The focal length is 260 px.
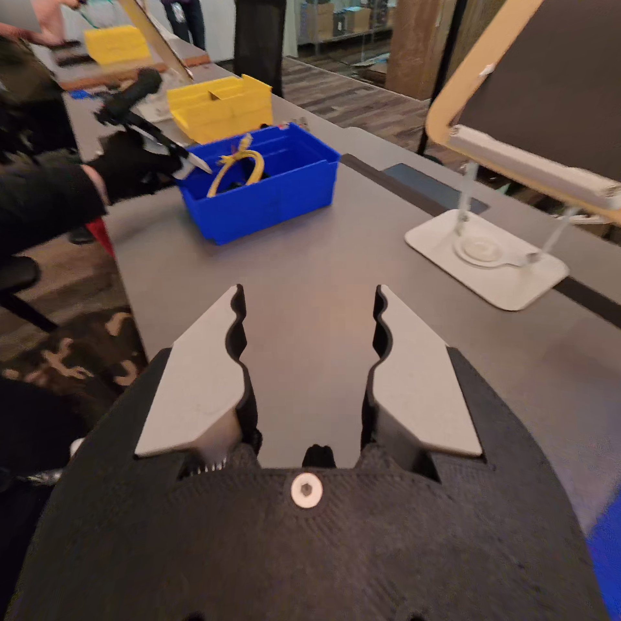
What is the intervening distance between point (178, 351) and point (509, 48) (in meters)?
0.533

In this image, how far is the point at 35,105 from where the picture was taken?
148.9 cm

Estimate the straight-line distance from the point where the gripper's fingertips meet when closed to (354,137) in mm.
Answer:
808

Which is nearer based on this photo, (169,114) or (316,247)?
(316,247)

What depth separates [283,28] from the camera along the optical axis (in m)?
1.192

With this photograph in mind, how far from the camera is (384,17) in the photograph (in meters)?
4.289

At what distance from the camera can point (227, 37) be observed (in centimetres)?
392.0

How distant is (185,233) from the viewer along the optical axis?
1.771 ft

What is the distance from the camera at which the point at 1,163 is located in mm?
1556

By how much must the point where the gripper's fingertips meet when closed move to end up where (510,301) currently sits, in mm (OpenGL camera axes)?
(302, -1, -243)

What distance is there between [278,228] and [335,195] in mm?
167

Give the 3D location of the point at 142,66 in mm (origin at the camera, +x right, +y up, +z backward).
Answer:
(-861, 1248, -1332)

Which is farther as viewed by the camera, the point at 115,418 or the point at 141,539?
the point at 115,418

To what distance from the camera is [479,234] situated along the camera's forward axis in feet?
1.587

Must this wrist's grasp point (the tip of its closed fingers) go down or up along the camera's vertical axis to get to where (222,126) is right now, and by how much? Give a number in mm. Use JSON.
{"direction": "up", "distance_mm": 566}

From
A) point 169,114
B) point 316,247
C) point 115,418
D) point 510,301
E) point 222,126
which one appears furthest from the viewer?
point 169,114

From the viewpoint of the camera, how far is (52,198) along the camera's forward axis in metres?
0.423

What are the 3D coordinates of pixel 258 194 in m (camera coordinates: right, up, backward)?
(-0.093, 0.207, -0.465)

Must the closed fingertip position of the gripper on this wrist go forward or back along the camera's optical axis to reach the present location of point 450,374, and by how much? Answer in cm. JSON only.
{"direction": "back", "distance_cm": 7.3}

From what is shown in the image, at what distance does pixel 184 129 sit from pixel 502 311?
0.988m

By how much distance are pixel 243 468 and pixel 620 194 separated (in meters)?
0.402

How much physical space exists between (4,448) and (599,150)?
25.85 inches

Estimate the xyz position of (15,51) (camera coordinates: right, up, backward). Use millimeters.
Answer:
(-1626, 1430, -1437)

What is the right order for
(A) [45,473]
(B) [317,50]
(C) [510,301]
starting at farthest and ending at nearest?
(B) [317,50] > (C) [510,301] > (A) [45,473]

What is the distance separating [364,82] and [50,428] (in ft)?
14.329

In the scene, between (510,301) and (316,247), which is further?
(316,247)

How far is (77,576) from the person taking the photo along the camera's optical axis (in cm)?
4.1
